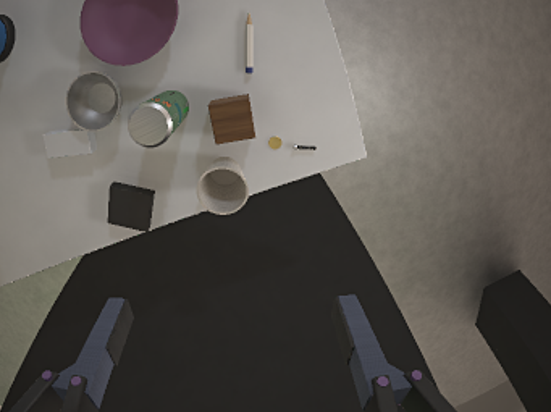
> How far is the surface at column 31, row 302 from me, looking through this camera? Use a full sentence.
The estimated depth of the surface at column 31, row 302 from the camera is 1671 mm.
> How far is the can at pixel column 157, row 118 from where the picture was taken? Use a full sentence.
The can at pixel column 157, row 118 has a depth from the camera of 315 mm.
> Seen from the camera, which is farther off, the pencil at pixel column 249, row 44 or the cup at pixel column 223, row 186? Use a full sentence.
Of the pencil at pixel column 249, row 44 and the cup at pixel column 223, row 186, the more remote from the camera is the cup.
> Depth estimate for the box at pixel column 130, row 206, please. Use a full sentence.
The camera is separated from the box at pixel column 130, row 206 by 477 mm.
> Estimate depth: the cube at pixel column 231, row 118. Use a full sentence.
The cube at pixel column 231, row 118 has a depth from the camera of 402 mm.
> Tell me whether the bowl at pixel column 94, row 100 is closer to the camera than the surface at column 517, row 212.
yep
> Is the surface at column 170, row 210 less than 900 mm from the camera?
yep
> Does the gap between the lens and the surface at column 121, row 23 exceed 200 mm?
yep
